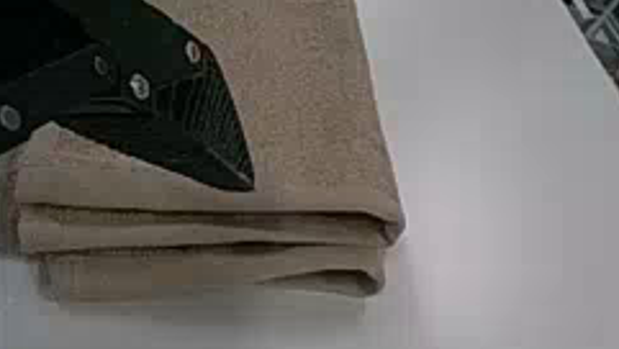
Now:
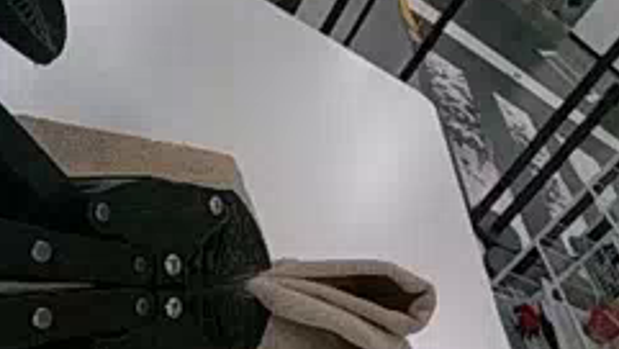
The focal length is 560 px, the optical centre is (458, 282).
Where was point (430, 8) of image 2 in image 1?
out of view
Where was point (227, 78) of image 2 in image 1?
out of view
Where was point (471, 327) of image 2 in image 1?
[559, 41]
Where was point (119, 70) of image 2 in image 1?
out of view
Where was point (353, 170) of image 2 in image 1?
out of view
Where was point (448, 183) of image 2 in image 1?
out of view
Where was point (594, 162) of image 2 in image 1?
out of view
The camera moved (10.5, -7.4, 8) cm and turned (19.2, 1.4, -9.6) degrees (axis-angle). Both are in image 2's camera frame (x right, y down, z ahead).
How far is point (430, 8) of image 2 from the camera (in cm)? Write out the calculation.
In image 1: out of view, so can't triangulate
Depth ≈ 494.6 cm
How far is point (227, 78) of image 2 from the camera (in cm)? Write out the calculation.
In image 1: out of view, so can't triangulate
Depth ≈ 60.9 cm
